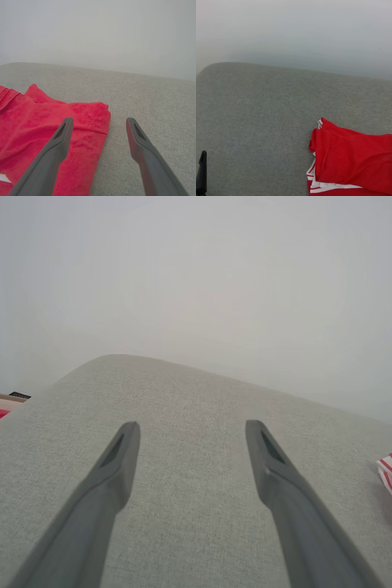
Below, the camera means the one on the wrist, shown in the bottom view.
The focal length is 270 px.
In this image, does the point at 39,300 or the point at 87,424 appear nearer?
the point at 87,424

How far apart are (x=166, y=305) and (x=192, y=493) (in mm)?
446

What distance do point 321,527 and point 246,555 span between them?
0.192 meters

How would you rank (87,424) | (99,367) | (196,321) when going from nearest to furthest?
(87,424), (99,367), (196,321)

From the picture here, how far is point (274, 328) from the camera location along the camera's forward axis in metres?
0.580

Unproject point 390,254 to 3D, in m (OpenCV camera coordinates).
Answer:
(0.374, -0.263, 0.491)

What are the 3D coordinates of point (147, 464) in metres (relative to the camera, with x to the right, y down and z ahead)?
(-0.050, 0.074, 0.275)

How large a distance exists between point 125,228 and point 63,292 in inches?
8.34

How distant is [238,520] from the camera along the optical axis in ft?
0.793

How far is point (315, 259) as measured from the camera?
0.510 m

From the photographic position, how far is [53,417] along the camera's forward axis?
0.315 meters

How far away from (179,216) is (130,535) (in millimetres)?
543

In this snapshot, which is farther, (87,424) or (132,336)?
(132,336)

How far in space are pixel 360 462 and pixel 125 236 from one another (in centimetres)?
57.6

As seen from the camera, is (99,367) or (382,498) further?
(99,367)

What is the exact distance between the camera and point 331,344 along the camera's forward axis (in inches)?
22.82

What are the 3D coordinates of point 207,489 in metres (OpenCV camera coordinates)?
(0.010, 0.095, 0.263)

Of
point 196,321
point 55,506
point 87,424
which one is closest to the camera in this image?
point 55,506

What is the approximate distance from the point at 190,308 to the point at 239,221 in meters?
0.192

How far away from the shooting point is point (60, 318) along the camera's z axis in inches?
25.37

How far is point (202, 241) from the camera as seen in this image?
52.1 cm

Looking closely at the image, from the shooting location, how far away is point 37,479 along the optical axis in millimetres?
243

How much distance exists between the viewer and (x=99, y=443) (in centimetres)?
28.8
